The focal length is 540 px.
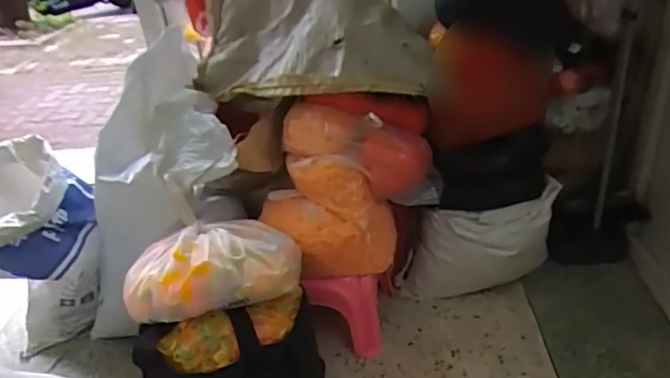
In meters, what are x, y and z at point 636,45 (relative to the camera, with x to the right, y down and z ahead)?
(0.800, -0.381, 1.428)

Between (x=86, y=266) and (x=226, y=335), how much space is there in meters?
0.597

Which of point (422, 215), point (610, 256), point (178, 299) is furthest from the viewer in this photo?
point (610, 256)

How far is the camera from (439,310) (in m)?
1.589

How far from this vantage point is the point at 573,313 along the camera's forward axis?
4.970ft

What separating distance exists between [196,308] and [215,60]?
0.816 metres

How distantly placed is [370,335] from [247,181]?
1.760 feet

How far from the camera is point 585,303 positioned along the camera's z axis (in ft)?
5.062

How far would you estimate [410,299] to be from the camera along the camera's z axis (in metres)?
1.650

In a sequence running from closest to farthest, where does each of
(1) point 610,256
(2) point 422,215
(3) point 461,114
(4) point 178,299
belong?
(4) point 178,299, (3) point 461,114, (2) point 422,215, (1) point 610,256

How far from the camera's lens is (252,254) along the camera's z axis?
1159mm

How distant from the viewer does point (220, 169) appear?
1291mm

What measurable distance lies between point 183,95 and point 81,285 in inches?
23.69

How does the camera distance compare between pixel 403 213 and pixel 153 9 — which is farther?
pixel 153 9

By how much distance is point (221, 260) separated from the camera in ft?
3.771

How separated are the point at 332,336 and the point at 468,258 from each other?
44.5 centimetres

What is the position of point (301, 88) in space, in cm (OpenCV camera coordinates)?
(-8.3, -25.1, 134.5)

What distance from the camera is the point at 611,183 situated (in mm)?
1619

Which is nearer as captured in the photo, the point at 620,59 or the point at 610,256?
the point at 620,59

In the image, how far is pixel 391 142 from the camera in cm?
135.7

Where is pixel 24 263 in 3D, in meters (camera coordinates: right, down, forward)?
(-0.831, 0.198, 1.439)

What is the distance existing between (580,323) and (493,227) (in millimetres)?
359

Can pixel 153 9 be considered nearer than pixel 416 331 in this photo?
No
